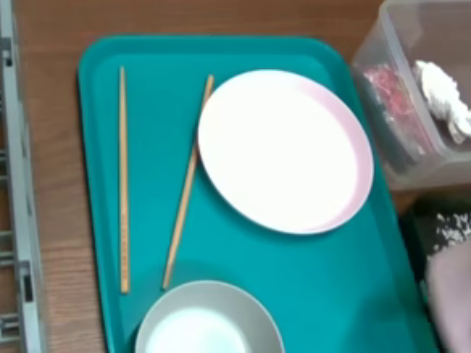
Side to side, the width of the small dish near (283,137) is about 0.185 meters.
The estimated depth of the smooth teal tray from the camera is 0.505 meters.
In this photo, of the white bowl near (210,345) and the small dish near (283,137), the one closer to the camera is the white bowl.
